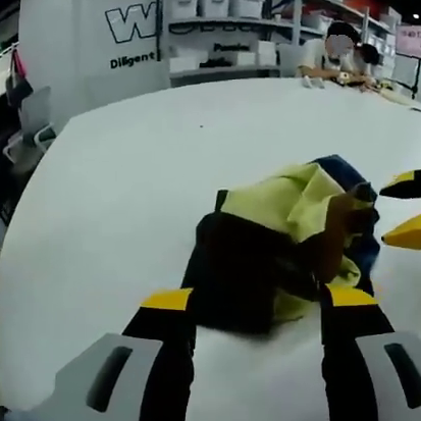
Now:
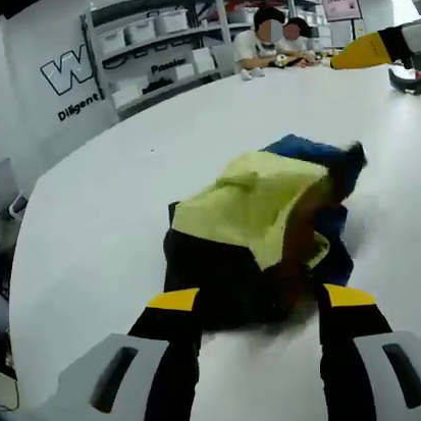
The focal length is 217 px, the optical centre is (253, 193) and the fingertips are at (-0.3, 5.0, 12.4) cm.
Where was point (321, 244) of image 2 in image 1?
[350, 272]
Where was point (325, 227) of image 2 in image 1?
[356, 256]
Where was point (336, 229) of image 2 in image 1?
[367, 264]
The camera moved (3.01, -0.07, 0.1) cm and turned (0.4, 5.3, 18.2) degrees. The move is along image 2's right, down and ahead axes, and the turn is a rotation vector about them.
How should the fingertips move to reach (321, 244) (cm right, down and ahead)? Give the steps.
Match in image 1: (350, 272)
Lens distortion: too large to triangulate
Depth by eye ~ 19.0 cm
Right of the camera ~ 6.3 cm
Down from the camera ~ 4.7 cm
Offset = (right, down, depth) - fingertips = (6.3, 4.7, 19.0) - (-0.3, 5.0, 12.4) = (6.6, -0.3, 6.6) cm
Is that point where the fingertips would close? no
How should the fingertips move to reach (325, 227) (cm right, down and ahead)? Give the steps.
Match in image 1: (356, 256)
Lens distortion: too large to triangulate
Depth by eye ~ 21.0 cm
Right of the camera ~ 7.3 cm
Down from the camera ~ 3.5 cm
Offset = (right, down, depth) - fingertips = (7.3, 3.5, 21.0) - (-0.3, 5.0, 12.4) = (7.6, -1.5, 8.6) cm
Is that point where the fingertips would close? no
